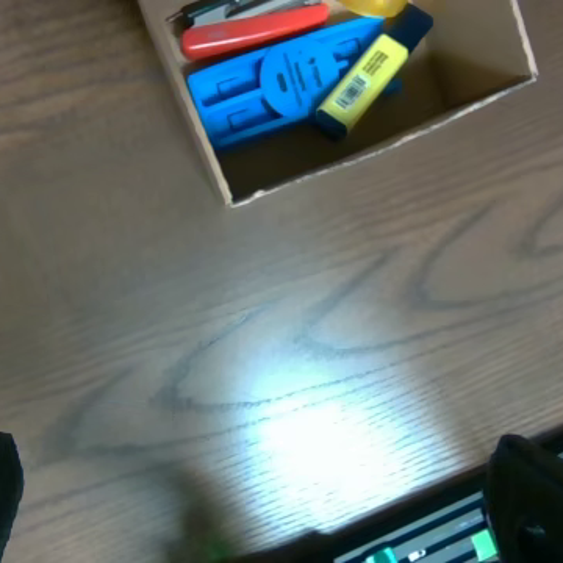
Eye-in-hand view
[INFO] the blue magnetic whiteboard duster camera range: 33.9 cm
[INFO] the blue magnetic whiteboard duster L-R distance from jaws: 0.9 cm right
